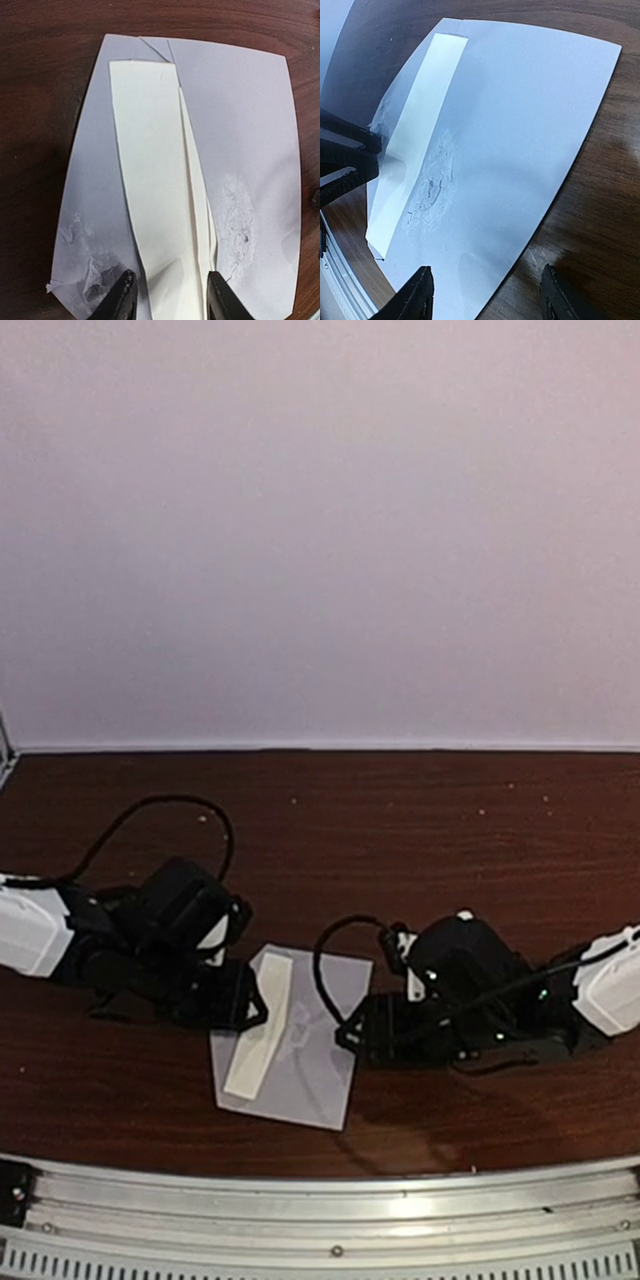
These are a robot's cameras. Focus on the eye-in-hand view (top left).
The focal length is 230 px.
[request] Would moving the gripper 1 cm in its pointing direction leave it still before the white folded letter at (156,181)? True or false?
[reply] True.
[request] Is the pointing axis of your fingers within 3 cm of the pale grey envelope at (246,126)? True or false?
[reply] False.
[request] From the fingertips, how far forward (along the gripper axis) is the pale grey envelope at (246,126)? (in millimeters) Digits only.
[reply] 64
